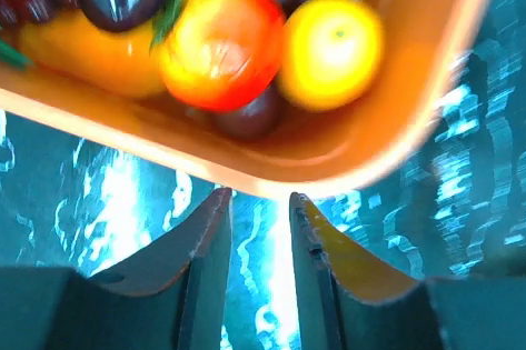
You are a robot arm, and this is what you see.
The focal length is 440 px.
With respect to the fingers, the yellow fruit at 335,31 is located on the right.
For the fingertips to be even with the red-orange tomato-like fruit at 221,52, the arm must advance 0.10 m.
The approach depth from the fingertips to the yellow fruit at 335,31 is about 0.12 m.
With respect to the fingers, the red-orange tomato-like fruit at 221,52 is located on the left.
